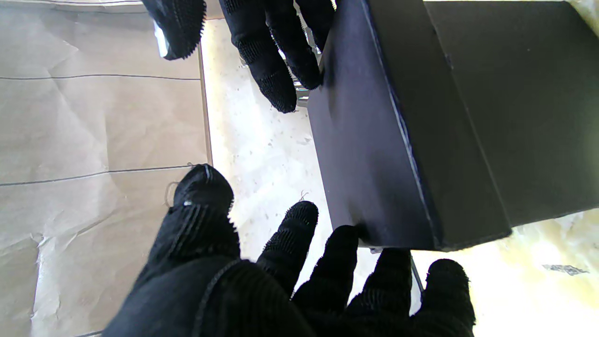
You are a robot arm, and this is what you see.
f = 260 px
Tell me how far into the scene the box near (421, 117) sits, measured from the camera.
0.107 m.

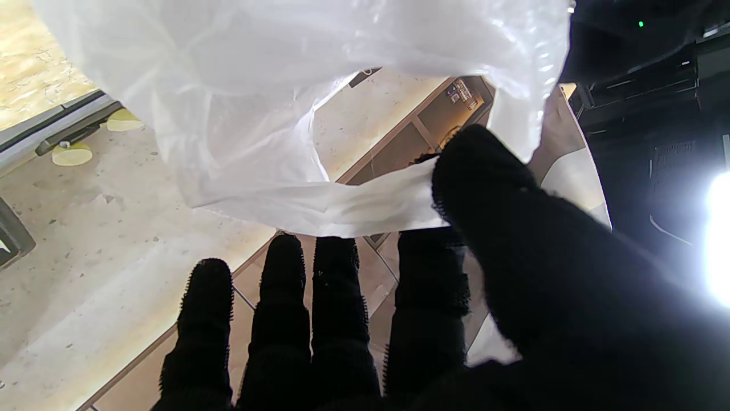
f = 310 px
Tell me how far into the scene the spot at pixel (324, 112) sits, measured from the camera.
0.632 m.

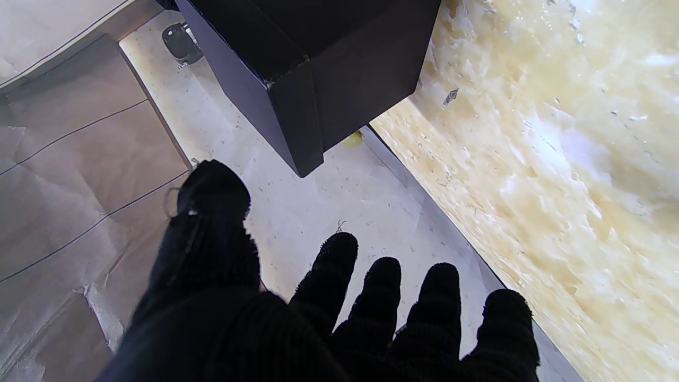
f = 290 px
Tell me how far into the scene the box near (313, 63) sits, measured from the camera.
0.187 m.

